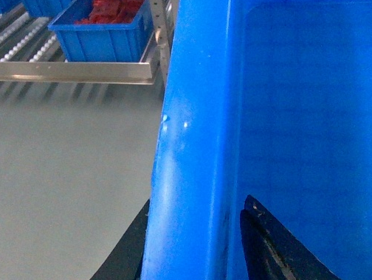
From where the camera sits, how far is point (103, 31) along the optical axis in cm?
112.8

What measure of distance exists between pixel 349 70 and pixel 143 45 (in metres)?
1.063

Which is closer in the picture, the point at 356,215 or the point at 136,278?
the point at 136,278

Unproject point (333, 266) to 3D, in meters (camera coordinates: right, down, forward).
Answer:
(0.109, 0.093, 0.223)

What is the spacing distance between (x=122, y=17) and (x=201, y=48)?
140.0 centimetres

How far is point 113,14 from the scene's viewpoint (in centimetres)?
137.6

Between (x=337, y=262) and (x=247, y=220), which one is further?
(x=337, y=262)

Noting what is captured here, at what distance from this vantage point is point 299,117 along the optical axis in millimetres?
236

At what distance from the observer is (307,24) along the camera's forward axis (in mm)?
262

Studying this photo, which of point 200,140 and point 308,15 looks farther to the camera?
point 308,15

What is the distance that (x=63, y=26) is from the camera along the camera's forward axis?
3.734ft

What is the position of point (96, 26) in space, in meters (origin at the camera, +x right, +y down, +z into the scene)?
(-0.337, -0.428, 1.116)

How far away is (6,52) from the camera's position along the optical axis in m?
1.463

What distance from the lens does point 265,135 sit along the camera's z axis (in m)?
0.233

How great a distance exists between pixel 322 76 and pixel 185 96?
0.679ft

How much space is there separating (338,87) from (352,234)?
113 millimetres

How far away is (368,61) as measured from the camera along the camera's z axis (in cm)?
24.5
